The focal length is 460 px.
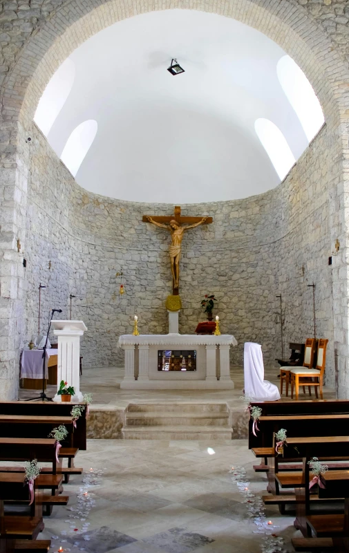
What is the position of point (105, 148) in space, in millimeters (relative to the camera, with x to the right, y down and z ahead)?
(-1897, -3499, 12551)

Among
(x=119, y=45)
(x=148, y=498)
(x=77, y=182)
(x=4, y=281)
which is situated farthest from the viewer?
(x=77, y=182)

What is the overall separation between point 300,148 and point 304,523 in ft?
27.8

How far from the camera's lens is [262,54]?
9276 mm

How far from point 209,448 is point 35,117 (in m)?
7.14

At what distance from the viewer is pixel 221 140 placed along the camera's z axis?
41.8 ft

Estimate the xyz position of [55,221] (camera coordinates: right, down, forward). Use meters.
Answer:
(-2.71, -1.25, 10.42)

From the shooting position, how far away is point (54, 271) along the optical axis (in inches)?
407

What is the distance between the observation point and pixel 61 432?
393cm

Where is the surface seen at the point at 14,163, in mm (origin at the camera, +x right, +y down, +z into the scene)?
(-2435, -1716, 6945)

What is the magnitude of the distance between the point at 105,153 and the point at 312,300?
691 cm

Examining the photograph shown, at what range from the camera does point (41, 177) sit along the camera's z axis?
9.46m

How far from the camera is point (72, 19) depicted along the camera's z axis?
7047 millimetres

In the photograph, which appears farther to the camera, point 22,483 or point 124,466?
point 124,466

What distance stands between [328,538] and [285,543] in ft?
1.05

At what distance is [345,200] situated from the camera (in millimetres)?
6893

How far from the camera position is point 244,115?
11.5m

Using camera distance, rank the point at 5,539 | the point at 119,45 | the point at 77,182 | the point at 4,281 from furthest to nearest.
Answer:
the point at 77,182
the point at 119,45
the point at 4,281
the point at 5,539

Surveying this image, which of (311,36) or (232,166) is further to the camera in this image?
(232,166)

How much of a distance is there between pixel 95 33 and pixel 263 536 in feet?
24.5

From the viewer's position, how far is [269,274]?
1234 cm

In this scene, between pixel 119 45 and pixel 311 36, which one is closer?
pixel 311 36

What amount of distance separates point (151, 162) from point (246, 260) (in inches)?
155
